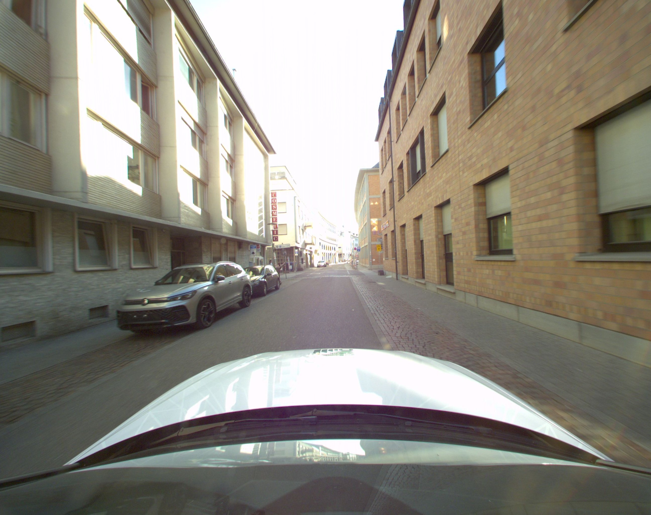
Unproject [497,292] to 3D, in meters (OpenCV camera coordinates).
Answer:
(4.19, 0.91, 6.10)

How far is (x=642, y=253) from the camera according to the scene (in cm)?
320

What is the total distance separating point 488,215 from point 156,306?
8.65 meters

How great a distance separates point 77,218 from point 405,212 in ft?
45.2

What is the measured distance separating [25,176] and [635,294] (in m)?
11.1

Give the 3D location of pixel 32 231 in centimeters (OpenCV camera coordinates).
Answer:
(-709, -58, 581)

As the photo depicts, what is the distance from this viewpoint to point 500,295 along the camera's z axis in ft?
19.7

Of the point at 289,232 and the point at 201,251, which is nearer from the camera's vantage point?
the point at 201,251

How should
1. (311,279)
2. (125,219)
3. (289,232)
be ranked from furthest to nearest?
1. (289,232)
2. (311,279)
3. (125,219)

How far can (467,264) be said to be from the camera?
7.52m

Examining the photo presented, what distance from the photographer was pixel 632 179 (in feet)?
11.3

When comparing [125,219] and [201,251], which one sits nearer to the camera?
[125,219]

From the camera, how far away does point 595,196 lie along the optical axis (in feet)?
13.0

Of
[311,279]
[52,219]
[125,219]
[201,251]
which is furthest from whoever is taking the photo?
[311,279]

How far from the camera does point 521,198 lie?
517cm

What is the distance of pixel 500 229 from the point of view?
22.4 ft

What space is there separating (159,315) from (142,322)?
0.36 meters

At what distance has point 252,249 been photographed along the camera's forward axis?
58.5 ft

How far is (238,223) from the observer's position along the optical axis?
1678 centimetres

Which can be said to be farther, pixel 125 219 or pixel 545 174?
pixel 125 219

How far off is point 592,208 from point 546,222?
2.06 ft

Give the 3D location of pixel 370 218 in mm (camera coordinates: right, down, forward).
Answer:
(5683, -5213, 34240)

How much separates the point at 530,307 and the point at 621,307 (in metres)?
1.69
